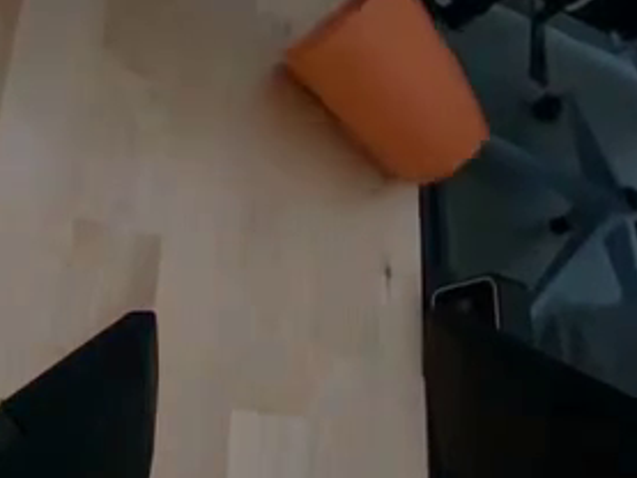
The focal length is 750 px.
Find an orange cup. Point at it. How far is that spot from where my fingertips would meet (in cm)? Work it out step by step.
Where the fingertips would meet: pixel (288, 341), depth: about 11.0 cm
Orange cup: pixel (375, 63), depth: about 37.5 cm
Forward = object depth - fingertip depth = 37.5 - 11.0 = 26.5 cm
Right of the fingertips: about 6.9 cm
Down from the fingertips: about -9.4 cm
Straight-line distance = sqrt(forward^2 + right^2 + down^2) = sqrt(26.5^2 + 6.9^2 + (-9.4)^2) = 29.0 cm
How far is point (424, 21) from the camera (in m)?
0.38
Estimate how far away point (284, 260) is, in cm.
38.2
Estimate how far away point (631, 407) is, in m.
0.07
